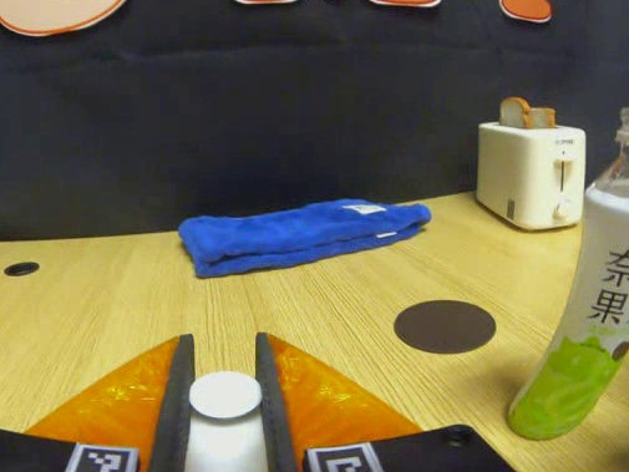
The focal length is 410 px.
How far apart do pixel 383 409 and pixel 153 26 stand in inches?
24.64

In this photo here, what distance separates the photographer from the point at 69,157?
547mm

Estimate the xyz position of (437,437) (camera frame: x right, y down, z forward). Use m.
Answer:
(0.034, 0.058, 0.085)

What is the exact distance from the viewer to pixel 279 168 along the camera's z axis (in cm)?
65.5

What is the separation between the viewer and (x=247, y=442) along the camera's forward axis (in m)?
0.102

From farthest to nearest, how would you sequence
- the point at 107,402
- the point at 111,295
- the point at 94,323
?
the point at 111,295
the point at 94,323
the point at 107,402

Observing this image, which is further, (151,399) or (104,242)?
(104,242)

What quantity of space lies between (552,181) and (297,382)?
1.750 feet

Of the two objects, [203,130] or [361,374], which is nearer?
[361,374]

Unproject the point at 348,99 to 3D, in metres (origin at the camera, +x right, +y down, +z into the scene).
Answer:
(0.063, -0.252, 0.625)

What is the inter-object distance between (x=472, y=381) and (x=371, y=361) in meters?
0.089

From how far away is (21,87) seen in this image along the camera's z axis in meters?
0.468

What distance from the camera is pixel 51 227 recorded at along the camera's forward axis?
0.589 m

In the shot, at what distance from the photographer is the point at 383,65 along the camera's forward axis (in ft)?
1.991

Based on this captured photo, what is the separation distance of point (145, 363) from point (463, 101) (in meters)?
0.697

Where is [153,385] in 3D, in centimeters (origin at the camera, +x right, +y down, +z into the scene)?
(-4.7, 5.6, 11.2)

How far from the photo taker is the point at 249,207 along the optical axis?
67.5cm

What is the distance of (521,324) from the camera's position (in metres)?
0.345

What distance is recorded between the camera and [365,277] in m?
0.491

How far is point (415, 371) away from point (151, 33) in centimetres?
61.0

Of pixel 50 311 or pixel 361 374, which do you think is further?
pixel 50 311

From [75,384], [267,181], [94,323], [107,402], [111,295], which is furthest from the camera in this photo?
[267,181]

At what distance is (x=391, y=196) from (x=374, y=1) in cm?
38.9
